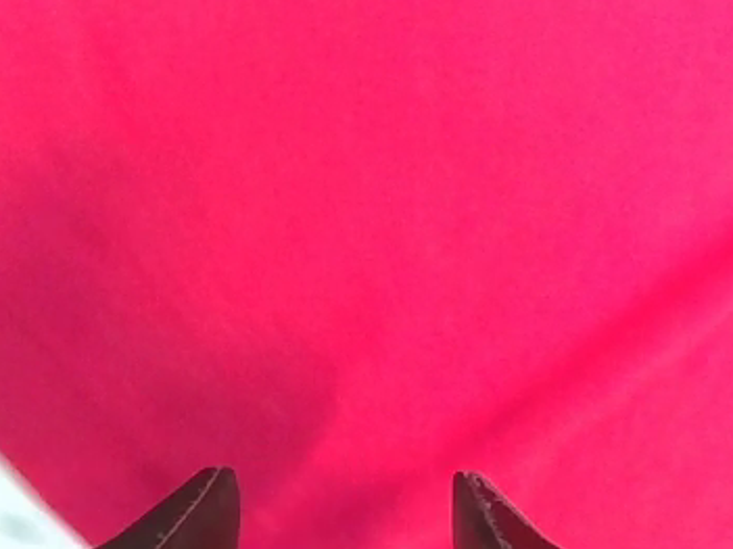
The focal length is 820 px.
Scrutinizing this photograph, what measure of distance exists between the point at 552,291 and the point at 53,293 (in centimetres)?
11.8

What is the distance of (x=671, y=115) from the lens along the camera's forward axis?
0.205 m

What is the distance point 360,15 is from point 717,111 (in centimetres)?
9.6

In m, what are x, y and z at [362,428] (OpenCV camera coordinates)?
(-0.001, 0.038, 0.197)

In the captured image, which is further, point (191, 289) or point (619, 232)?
point (619, 232)

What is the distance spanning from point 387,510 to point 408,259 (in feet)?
0.207

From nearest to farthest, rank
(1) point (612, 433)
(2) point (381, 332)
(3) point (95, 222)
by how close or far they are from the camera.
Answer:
(3) point (95, 222) < (2) point (381, 332) < (1) point (612, 433)

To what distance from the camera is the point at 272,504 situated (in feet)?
0.634

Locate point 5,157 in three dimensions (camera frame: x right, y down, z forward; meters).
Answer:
(-0.071, -0.023, 0.165)

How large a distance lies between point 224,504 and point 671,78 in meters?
0.149

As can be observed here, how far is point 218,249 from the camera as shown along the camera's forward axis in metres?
0.182

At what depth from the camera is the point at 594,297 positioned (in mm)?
209

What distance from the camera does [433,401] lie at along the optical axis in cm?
20.2

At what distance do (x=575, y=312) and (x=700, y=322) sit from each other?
3.8cm

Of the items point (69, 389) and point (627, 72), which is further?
point (627, 72)

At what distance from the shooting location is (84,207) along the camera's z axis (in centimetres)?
17.2

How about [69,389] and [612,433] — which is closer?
[69,389]

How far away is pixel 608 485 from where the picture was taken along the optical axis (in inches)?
8.63

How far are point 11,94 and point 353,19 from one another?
2.80 inches

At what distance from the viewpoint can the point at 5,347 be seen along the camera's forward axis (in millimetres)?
171

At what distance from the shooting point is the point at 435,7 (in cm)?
18.3

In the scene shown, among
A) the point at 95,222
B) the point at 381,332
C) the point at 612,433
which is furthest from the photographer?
the point at 612,433

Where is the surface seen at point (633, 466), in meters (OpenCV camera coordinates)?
(0.075, 0.054, 0.221)
